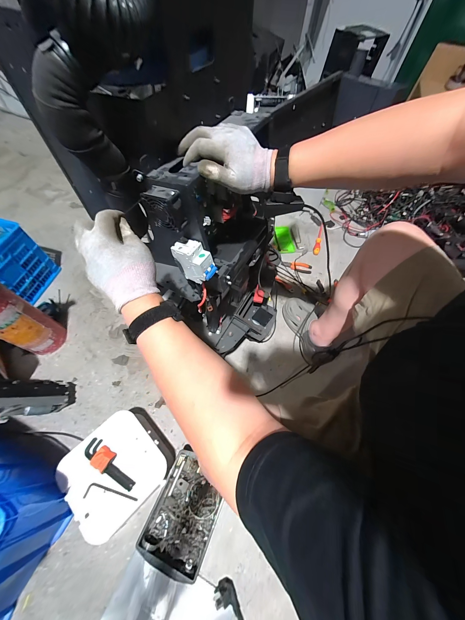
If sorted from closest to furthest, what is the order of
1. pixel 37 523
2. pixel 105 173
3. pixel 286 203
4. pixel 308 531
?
pixel 308 531, pixel 105 173, pixel 286 203, pixel 37 523

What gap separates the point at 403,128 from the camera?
0.286m

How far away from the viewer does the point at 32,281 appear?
0.959 metres

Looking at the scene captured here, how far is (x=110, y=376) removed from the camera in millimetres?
854

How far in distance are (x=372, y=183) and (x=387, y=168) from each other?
3.0 centimetres

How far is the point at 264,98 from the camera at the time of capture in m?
1.302

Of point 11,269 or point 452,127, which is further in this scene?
point 11,269

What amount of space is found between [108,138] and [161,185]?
0.089 metres

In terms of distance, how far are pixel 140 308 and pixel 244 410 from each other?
181 mm

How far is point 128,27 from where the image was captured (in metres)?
0.227

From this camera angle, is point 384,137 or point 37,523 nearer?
point 384,137

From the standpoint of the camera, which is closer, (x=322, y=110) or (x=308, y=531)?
(x=308, y=531)

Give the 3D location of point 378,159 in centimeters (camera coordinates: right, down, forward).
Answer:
(20.0, -20.7, 30.6)

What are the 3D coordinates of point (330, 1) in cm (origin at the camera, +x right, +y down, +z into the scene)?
(71.8, -225.5, 163.6)

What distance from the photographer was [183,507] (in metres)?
0.637

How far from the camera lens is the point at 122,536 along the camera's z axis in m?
0.641

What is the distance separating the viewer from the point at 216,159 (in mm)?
351

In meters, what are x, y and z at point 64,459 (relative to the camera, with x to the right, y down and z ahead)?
(-0.477, 0.422, 0.633)

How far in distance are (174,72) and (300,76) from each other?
5.051ft

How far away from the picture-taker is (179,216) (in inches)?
14.33

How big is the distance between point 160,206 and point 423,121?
0.359m

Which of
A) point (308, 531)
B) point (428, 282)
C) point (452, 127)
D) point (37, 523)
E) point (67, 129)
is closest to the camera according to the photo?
point (308, 531)

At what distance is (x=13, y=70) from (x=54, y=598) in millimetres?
1127
